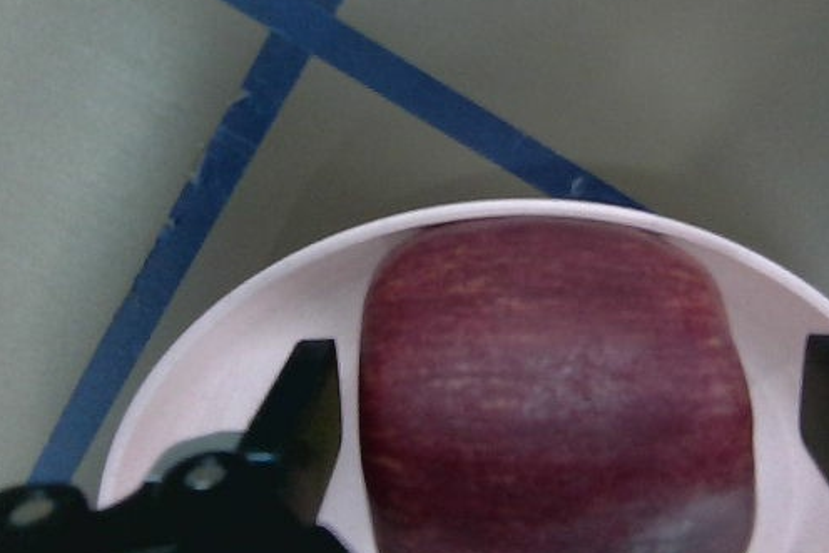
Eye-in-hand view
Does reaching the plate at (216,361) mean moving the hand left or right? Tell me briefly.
Easy: left.
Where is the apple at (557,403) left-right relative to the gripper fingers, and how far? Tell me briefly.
It comes to 0.4 centimetres left.
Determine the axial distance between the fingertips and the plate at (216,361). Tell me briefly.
It's 0.9 centimetres.
